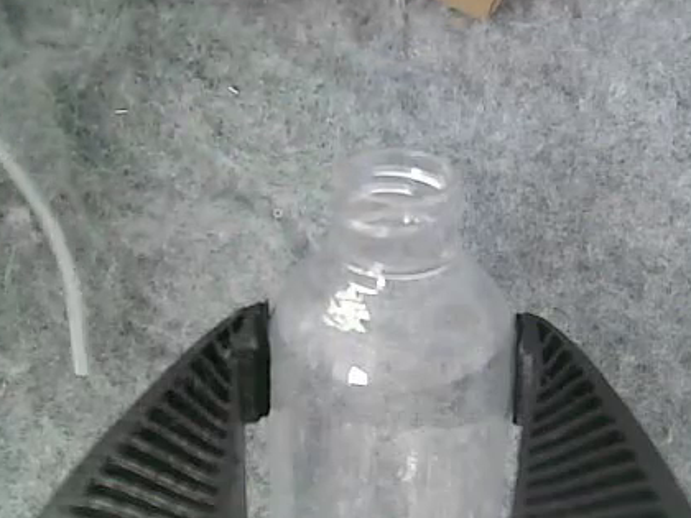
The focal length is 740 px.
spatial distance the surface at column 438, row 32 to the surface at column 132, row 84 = 3.6 inches
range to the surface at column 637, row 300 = 8.5 inches
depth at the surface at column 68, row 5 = 8.9 inches
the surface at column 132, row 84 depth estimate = 8.8 inches
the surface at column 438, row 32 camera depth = 8.6 inches
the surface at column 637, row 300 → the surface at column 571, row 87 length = 2.6 inches
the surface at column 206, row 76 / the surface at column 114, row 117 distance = 1.1 inches
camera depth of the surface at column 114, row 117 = 8.8 inches
